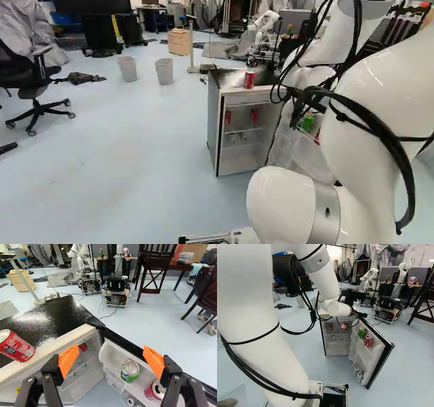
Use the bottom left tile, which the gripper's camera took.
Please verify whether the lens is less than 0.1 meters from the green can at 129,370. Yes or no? No
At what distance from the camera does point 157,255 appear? 1.29 meters
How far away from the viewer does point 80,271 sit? 2.07 meters
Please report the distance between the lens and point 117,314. 1.71 meters
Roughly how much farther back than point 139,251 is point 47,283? 1.23 meters
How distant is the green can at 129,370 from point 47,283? 4.18 meters
